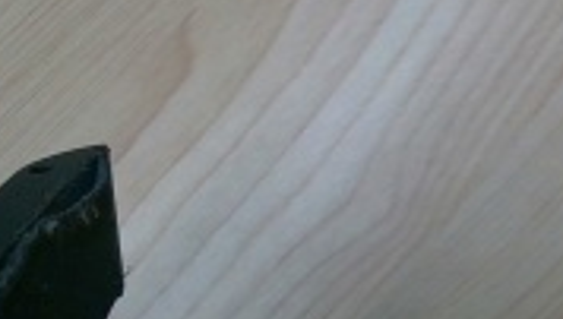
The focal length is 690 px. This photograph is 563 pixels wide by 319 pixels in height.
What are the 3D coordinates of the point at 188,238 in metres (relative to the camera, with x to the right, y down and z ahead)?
(-0.020, 0.017, 0.150)

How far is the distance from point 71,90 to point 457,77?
0.314ft

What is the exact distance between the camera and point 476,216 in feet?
0.445

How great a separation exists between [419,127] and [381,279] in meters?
0.035

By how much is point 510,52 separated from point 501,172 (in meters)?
0.029

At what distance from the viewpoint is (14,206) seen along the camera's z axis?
8.4cm

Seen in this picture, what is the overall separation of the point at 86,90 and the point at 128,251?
0.047 meters

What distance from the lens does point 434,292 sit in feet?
0.430

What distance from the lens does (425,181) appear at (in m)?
0.142

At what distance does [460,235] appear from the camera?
135 mm

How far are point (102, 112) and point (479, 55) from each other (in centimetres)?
9.1

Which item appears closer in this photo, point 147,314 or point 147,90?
point 147,314

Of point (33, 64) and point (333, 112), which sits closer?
point (333, 112)

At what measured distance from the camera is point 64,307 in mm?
84

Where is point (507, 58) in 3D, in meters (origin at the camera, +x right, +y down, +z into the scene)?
(0.050, -0.022, 0.150)

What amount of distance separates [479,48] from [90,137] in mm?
94

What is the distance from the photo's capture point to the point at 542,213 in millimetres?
132

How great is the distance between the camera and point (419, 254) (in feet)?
0.443

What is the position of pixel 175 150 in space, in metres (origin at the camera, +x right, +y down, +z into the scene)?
(-0.024, -0.002, 0.162)

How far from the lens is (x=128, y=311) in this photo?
146mm
